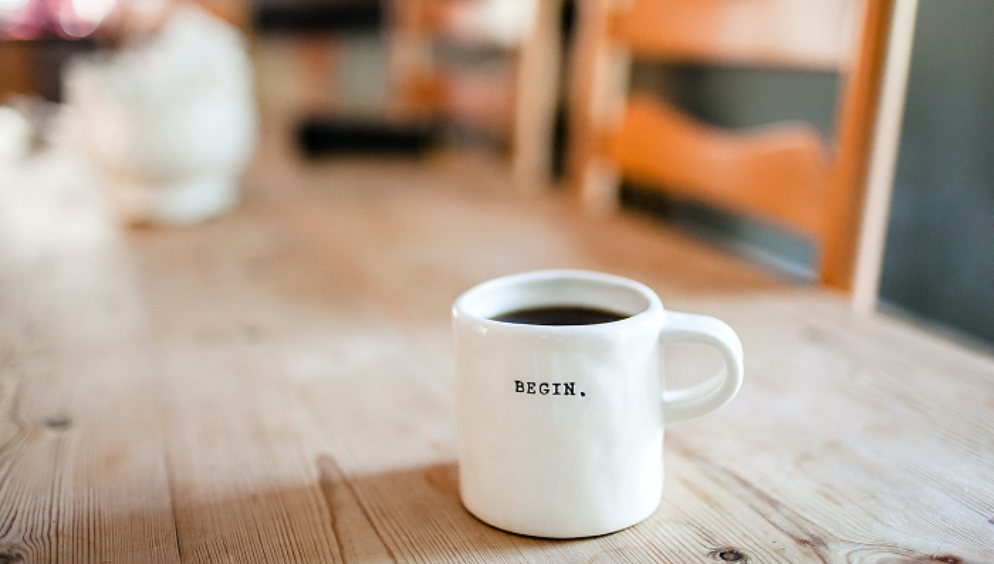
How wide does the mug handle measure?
0.035 meters
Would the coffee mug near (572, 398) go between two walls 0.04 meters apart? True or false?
false
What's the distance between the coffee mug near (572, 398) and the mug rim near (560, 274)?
0.077 meters
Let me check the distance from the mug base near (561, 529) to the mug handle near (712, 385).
0.086 meters
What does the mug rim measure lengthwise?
0.084 meters
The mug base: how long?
0.076 meters
